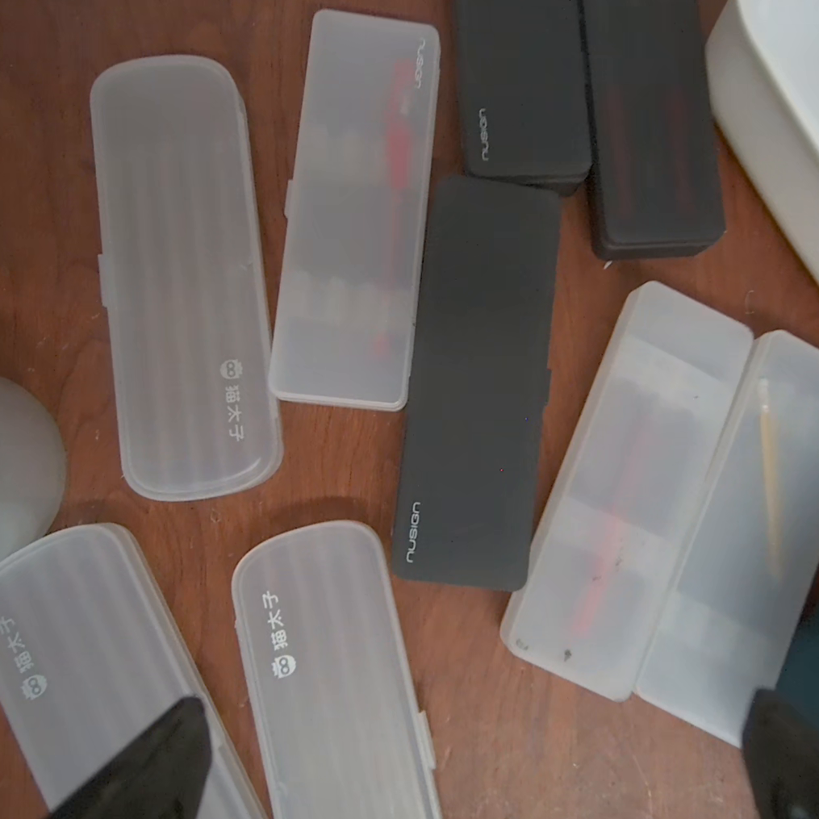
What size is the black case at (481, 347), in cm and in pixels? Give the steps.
Real size ~ 19.5 cm
Edge pixels: (457, 584), (499, 183)
Size in the image = sqrt((499 - 457)**2 + (584 - 183)**2) = 403 px
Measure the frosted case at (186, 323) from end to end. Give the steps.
Real size ~ 21.9 cm
Edge pixels: (158, 57), (205, 497)
Size in the image = sqrt((205 - 158)**2 + (497 - 57)**2) = 443 px
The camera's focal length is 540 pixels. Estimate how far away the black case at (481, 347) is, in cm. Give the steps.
Distance from the camera = focal length * real size / size in the image = 540 * 19.5 / 403 = 26.1 cm
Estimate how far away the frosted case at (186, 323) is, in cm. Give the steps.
Distance from the camera = focal length * real size / size in the image = 540 * 21.9 / 443 = 26.7 cm
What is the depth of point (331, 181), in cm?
28.0
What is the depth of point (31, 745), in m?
0.247
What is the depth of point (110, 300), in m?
0.274
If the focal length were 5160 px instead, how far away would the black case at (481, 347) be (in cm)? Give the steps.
Distance from the camera = focal length * real size / size in the image = 5160 * 19.5 / 403 = 249.7 cm
